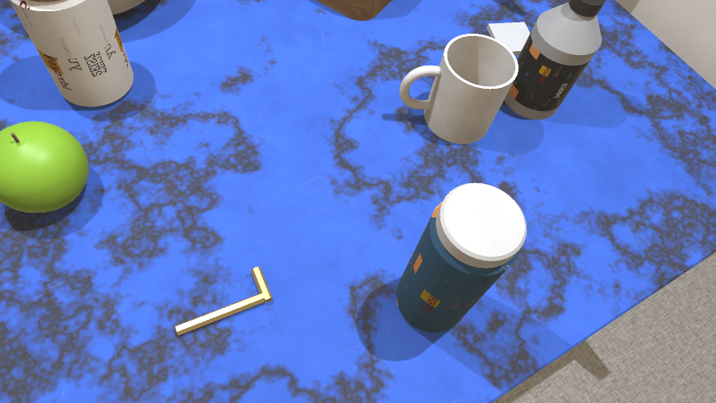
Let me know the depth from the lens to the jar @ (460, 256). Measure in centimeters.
Approximately 32.3 cm
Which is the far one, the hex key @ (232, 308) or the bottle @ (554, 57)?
The bottle
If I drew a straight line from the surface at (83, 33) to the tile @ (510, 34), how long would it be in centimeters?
Approximately 48.0 cm
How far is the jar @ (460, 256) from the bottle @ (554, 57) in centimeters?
Approximately 29.1 cm
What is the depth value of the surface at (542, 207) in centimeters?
Approximately 52.6 cm
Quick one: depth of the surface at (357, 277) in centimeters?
Approximately 46.3 cm
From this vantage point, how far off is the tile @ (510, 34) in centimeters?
Approximately 64.7 cm
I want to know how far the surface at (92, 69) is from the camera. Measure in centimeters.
Approximately 48.0 cm
